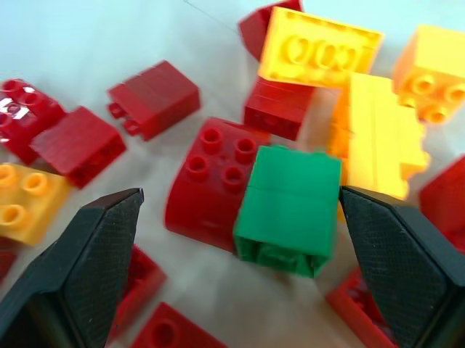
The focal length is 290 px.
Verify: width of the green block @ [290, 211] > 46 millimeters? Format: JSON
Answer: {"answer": false}
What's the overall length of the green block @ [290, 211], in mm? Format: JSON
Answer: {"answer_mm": 44}
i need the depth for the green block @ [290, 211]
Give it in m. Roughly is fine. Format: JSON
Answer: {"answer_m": 0.09}
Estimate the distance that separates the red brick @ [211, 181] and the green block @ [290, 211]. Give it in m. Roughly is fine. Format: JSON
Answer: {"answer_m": 0.03}
